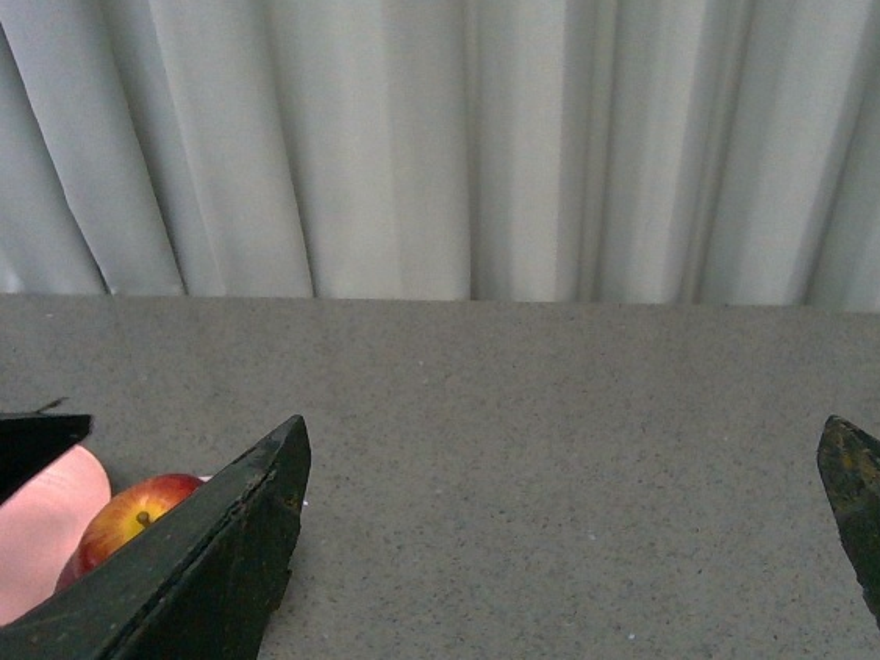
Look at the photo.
How far the fingers are from the apple at (141, 504)? Tell me briefly.

My estimate: 30.1 cm.

